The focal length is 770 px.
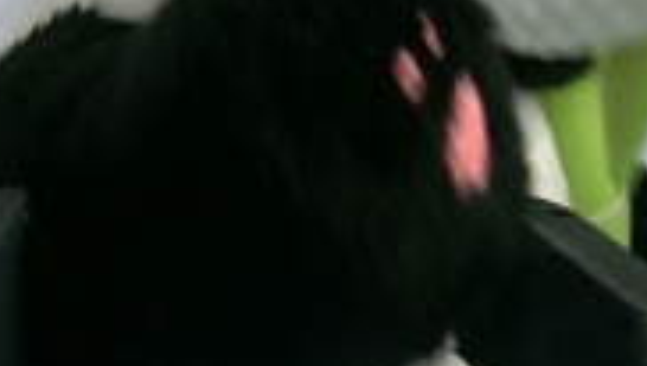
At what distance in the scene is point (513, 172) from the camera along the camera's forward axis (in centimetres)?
9.8

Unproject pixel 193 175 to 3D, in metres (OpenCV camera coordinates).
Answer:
(-0.016, -0.001, 0.093)

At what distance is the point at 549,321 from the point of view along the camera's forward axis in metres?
0.088

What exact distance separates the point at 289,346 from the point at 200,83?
3.5 centimetres

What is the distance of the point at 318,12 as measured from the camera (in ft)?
0.293

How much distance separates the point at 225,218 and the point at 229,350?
0.025 m

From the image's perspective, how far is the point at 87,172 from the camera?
94 millimetres

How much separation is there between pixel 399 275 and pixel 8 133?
0.198 feet

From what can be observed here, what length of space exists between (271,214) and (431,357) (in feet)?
0.099

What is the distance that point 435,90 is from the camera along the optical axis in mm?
91

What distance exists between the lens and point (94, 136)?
9.3cm

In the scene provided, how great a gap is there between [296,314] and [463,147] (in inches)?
1.06

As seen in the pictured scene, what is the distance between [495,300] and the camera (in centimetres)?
9.8

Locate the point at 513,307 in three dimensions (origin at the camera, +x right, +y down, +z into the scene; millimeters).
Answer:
(22, 15, 95)

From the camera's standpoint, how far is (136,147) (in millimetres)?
100

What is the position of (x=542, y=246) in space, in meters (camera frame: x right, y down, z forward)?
(0.024, 0.007, 0.091)

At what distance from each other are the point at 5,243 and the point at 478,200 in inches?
2.16

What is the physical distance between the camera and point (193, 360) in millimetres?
107
